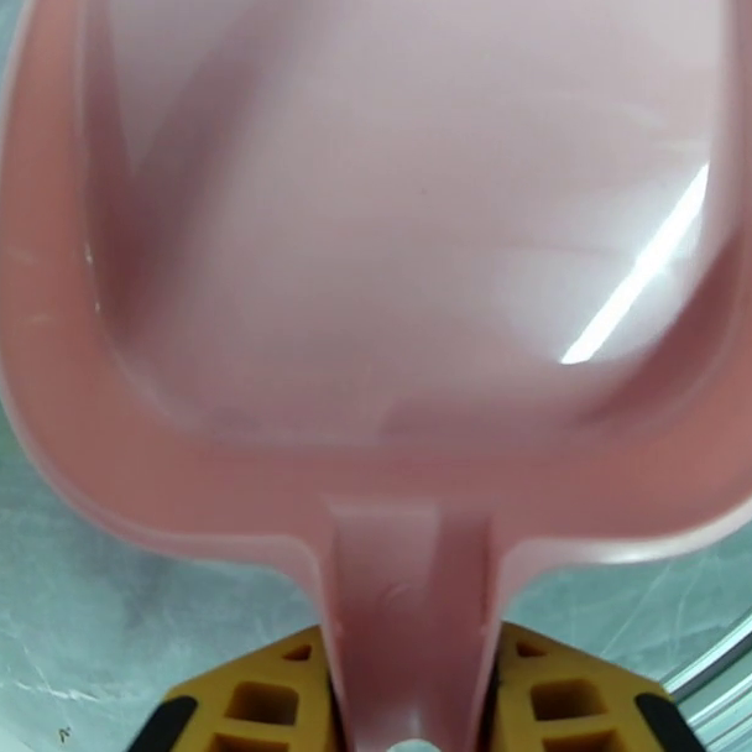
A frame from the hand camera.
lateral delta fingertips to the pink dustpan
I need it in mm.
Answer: left: 4 mm
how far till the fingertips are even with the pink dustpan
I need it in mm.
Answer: 23 mm
